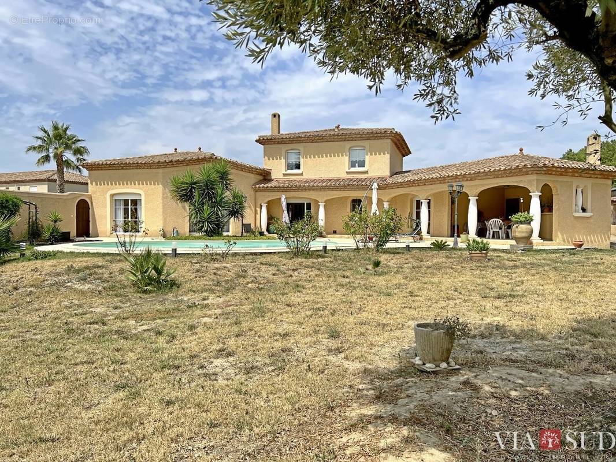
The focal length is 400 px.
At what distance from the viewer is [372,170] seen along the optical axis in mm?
26219

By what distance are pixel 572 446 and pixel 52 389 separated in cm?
534

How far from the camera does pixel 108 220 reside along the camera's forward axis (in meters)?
25.0

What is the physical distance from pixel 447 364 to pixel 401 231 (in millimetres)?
20524

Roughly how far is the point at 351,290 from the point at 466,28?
6.65 meters

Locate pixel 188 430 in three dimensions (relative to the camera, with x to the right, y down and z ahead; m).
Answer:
(-1.09, 1.83, 3.71)

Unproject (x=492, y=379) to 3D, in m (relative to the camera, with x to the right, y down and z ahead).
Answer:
(2.03, 1.63, 4.44)

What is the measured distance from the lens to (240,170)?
25438mm

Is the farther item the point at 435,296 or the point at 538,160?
the point at 538,160

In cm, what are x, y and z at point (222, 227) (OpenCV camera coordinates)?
(-476, -21, 2261)

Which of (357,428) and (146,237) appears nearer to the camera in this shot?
(357,428)

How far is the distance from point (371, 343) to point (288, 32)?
4.43m

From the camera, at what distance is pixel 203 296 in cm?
967

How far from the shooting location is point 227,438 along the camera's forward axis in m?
3.57

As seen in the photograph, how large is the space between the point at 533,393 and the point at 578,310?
15.8ft

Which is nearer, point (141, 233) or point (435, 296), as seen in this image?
point (435, 296)

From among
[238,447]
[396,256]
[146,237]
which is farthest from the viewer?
[146,237]

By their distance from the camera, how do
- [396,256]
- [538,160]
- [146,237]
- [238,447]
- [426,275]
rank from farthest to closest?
[146,237]
[538,160]
[396,256]
[426,275]
[238,447]

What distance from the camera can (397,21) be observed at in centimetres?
434

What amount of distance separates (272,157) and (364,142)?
253 inches

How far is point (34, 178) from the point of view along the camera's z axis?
3988cm

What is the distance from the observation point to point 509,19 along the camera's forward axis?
5441 millimetres

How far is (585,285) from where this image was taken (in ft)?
33.9
